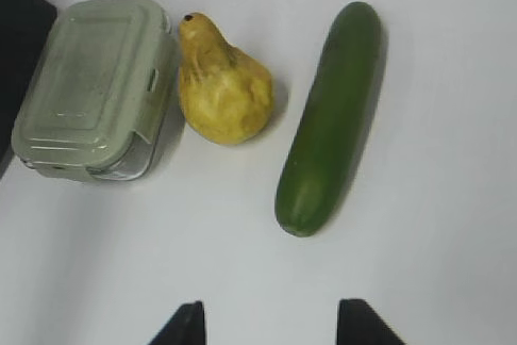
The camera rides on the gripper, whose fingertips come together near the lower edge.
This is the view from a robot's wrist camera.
The remaining forward travel before the fingers are even with the cucumber @ x=329, y=119 is 0.236m.
In the left-right direction, the cucumber @ x=329, y=119 is displaced from the claw by 0.044m to the right.
